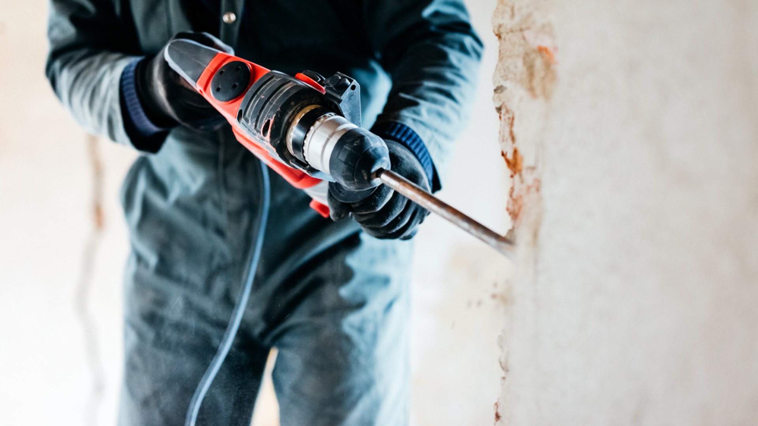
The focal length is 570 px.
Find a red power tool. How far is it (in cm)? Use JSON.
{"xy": [308, 129], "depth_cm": 58.4}
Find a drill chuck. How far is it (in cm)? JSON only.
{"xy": [338, 148], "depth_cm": 54.6}
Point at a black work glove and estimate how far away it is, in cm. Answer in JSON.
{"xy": [388, 202], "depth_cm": 65.5}
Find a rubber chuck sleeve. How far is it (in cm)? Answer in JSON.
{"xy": [359, 159], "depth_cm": 53.4}
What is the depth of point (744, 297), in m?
0.427
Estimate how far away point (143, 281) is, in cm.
92.2
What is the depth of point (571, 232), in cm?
51.5
